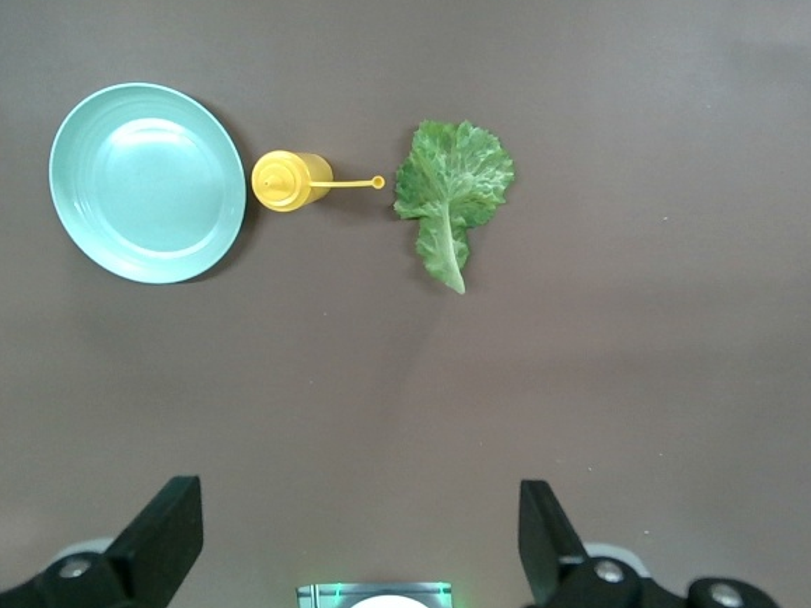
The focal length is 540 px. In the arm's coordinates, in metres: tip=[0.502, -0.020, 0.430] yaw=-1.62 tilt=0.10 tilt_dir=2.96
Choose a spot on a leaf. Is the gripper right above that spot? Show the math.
Leaf: at (453, 192)
Where the gripper would land: (392, 265)
Error right in the picture ≈ 0.062 m
Error up in the picture ≈ 0.078 m
Picture right, in the arm's axes = (cos(yaw), sin(yaw)) = (cos(-1.62), sin(-1.62)) = (-0.049, -0.999)
Picture up, in the arm's axes = (-sin(yaw), cos(yaw)) = (0.999, -0.049)
Move = error right × picture right + error up × picture up = 0.062 × (-0.049, -0.999) + 0.078 × (0.999, -0.049) = (0.075, -0.066) m
New position = tip + move = (0.502, -0.020) + (0.075, -0.066) = (0.577, -0.086) m
Distance to move = √(0.075² + (-0.066)²) = 0.100 m
Lined up (within 0.02 m)? 0.100 ≥ 0.02, so no
